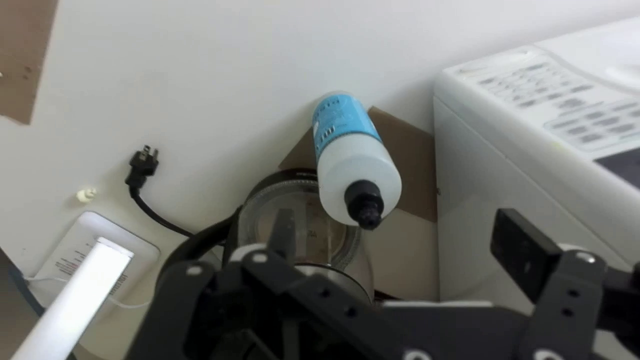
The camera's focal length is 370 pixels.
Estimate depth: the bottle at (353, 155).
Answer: 10.1 inches.
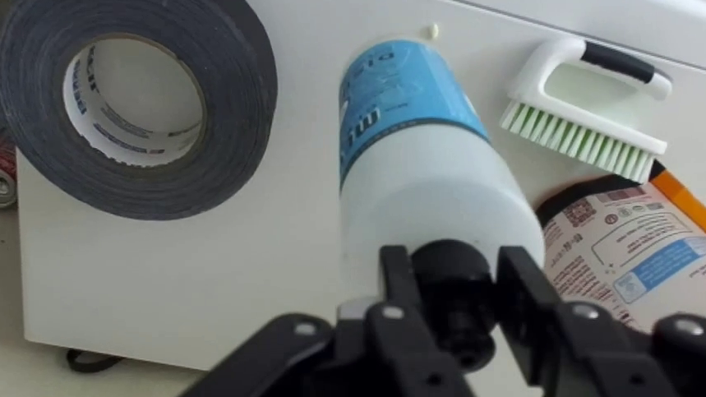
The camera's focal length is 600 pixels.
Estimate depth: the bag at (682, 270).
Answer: 13.6 inches.
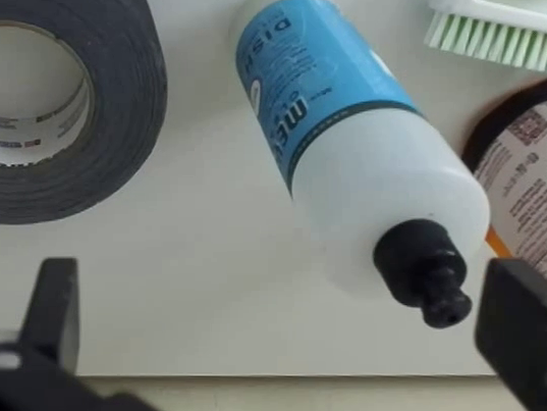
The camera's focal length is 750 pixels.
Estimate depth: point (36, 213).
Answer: 15.1 inches.
